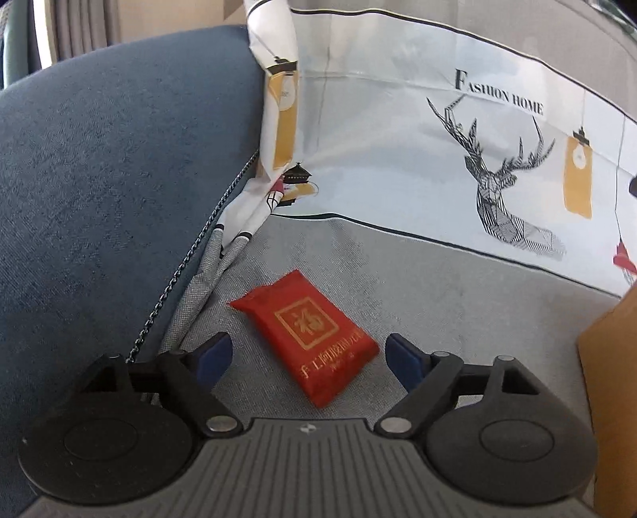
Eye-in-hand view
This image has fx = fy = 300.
Quick sanity check: the deer-print cover located at column 398, row 159 more than 40 centimeters out from the camera? (Y/N)
Answer:
N
Depth comparison between the small red snack packet located at column 305, row 337 and the spot at column 421, row 369: which is farther?
Answer:
the small red snack packet located at column 305, row 337
Out of the grey cloth-covered seat located at column 458, row 287 and the spot at column 334, row 101, which one is the farther away?
Answer:
the spot at column 334, row 101
Depth-wise, the spot at column 262, row 265 or the spot at column 373, row 397: which comes first?
Answer:
the spot at column 373, row 397
Tell me how far into the scene the spot at column 317, row 238 sits, measured from the camera.
Answer:
~23.6 centimeters
Is the spot at column 503, row 218 nearer to the point the photo was taken from than the spot at column 534, row 364? (Y/N)
Answer:
N
Distance of the spot at column 317, row 238 relative to the grey cloth-covered seat located at column 458, row 287?
Answer:
~11.9 centimeters
